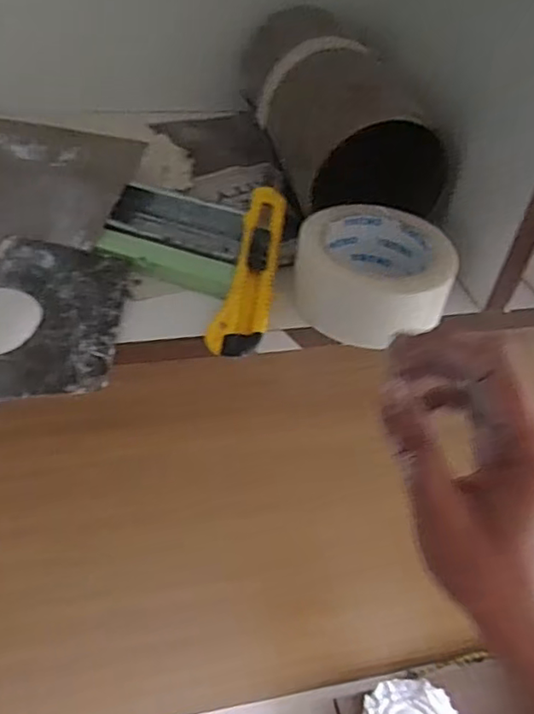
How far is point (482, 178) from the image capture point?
1.479ft

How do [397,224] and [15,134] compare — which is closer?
[397,224]

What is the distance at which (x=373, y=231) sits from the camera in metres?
0.471

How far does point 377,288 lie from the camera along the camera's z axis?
41.3 cm

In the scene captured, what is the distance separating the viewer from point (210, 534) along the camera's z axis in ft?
3.368

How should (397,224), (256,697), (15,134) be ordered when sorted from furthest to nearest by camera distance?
(256,697)
(15,134)
(397,224)

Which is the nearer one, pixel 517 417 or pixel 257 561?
pixel 517 417

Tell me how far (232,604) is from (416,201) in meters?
0.821

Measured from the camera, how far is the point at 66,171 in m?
0.496

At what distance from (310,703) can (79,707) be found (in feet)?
1.471

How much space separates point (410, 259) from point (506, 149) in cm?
9.5

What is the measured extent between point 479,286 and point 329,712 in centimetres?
105.6

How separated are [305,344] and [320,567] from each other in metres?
0.660

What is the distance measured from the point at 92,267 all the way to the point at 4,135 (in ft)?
0.569

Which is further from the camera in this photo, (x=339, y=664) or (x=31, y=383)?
(x=339, y=664)

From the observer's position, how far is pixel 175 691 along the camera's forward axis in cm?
108.9

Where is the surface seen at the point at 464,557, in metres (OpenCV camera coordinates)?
(0.090, 0.091, 0.282)

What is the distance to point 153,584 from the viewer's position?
105.4cm

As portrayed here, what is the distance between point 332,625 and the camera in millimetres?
1035

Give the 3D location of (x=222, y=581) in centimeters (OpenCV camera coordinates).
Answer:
(-7.7, 38.4, 105.4)

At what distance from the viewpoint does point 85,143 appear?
1.702 feet

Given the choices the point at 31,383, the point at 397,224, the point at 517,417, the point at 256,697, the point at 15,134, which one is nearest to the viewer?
the point at 517,417

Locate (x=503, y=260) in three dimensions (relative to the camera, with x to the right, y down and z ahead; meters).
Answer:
(0.165, -0.067, 0.434)
